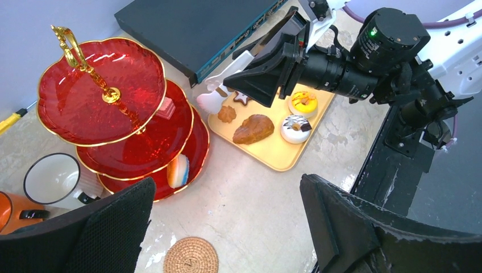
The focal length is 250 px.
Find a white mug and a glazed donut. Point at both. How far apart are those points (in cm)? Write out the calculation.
White mug: pixel (62, 186), depth ≈ 42.6 cm
Glazed donut: pixel (295, 125), depth ≈ 53.8 cm
Difference in the image plane ≈ 44.7 cm
Depth difference = 53.8 − 42.6 = 11.2 cm
Distance = √(difference in the image plane² + depth difference²) = √(44.7² + 11.2²) = 46.1 cm
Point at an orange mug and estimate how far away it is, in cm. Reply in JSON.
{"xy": [22, 213], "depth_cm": 40.2}
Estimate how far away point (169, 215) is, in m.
0.48
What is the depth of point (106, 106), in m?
0.32
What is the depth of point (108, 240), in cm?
9.4
